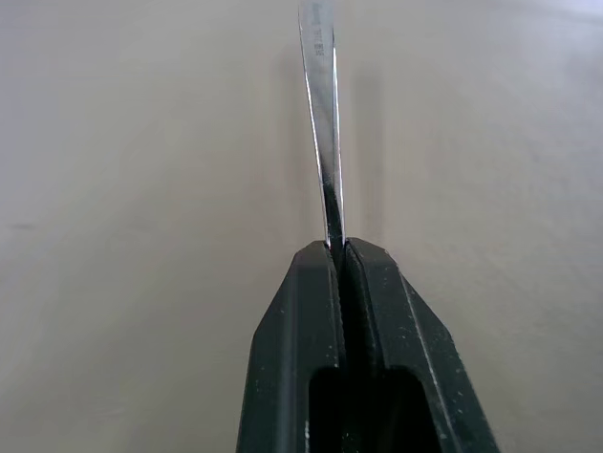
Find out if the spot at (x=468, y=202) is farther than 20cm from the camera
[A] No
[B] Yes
A
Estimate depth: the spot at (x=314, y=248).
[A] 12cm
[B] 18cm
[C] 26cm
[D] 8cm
D
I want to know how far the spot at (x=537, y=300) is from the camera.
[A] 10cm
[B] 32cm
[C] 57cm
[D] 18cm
A
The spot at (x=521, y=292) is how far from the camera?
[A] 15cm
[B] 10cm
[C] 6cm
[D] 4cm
B
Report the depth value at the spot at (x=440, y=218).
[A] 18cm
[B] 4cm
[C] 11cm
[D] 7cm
C
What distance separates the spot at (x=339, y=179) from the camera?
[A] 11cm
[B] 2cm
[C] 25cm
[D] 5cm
A
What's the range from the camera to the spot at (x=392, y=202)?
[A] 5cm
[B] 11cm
B
